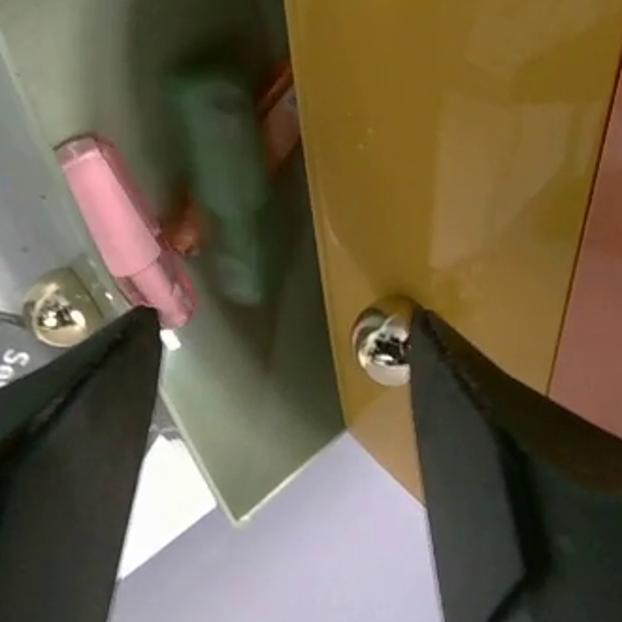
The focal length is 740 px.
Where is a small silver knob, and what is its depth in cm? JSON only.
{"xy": [381, 340], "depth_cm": 18.5}
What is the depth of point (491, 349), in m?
0.17
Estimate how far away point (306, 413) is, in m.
0.29
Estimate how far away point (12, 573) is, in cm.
7.6
